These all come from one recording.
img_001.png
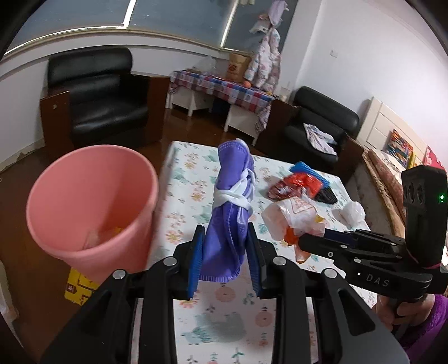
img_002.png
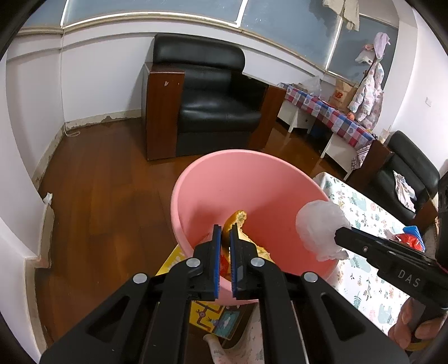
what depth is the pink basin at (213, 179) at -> around 266 mm
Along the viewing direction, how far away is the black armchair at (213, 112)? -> around 928 mm
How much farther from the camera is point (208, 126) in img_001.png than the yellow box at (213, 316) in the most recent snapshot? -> 1572 mm
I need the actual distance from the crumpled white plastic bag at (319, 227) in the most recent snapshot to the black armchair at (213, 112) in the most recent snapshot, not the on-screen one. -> around 924 mm
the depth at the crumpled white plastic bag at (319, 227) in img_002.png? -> around 137 mm
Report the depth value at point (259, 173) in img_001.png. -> around 390 mm
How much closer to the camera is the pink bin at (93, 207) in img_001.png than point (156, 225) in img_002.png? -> 396 mm
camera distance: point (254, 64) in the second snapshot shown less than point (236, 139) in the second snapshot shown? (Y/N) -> N
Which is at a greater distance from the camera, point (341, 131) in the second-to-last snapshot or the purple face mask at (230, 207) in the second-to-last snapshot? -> point (341, 131) in the second-to-last snapshot
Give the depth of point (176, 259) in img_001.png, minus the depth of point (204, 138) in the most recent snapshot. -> -945 mm
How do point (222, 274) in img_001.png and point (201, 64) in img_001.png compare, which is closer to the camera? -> point (222, 274) in img_001.png
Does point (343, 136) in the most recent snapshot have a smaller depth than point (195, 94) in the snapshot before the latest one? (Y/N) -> Y
